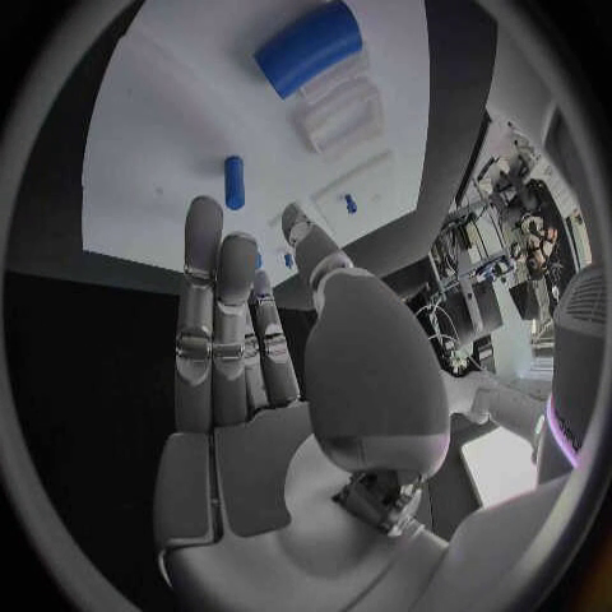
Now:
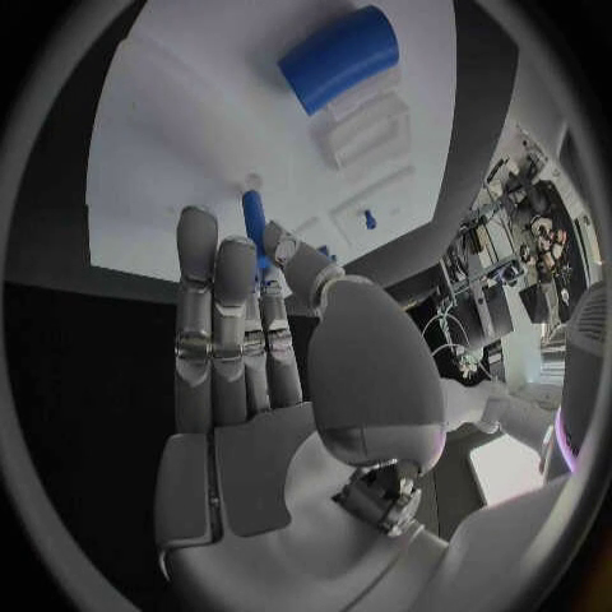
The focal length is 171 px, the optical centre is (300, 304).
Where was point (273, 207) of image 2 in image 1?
[256, 190]
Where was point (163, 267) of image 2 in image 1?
[155, 253]
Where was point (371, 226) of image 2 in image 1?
[353, 212]
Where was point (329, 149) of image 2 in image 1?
[306, 134]
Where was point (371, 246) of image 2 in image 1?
[355, 234]
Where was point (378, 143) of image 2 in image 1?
[353, 127]
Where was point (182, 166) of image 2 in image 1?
[171, 150]
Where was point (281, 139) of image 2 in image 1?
[260, 125]
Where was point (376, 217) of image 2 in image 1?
[358, 203]
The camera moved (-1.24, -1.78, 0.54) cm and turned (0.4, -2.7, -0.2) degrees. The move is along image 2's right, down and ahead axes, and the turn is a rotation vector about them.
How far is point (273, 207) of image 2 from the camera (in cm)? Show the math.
Same point in image 1: (256, 190)
Lens distortion: too large to triangulate
Depth by eye ≈ 16.4 cm
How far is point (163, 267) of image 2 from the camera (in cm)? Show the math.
Same point in image 1: (155, 253)
Lens distortion: too large to triangulate
Depth by eye ≈ 17.9 cm
